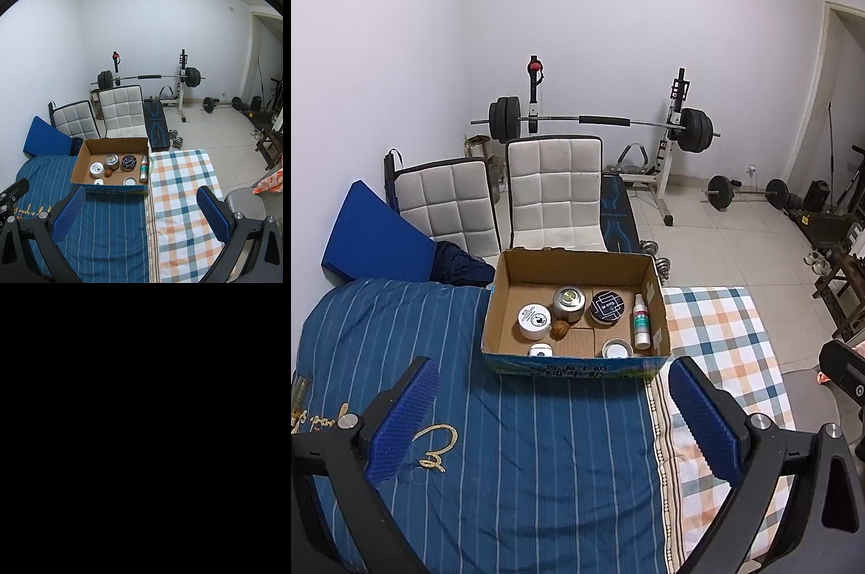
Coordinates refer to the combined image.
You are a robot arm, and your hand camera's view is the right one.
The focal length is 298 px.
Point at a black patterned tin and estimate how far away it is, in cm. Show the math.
Position in the image: (607, 306)
Opposite edges: (590, 304), (623, 312)
Span in pixels = sqrt((623 - 590)**2 + (312 - 304)**2) = 34 px
True span ~ 7.2 cm
Depth = focal length * true span / span in pixels = 298 * 7.2 / 34 = 63.1 cm
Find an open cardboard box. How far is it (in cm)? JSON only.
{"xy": [502, 312], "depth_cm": 60.9}
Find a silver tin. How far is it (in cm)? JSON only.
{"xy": [570, 303], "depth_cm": 59.7}
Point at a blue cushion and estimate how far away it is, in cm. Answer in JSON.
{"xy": [375, 235], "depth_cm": 77.9}
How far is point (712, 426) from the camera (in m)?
0.07
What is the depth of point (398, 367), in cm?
52.8
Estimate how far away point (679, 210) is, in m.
2.10
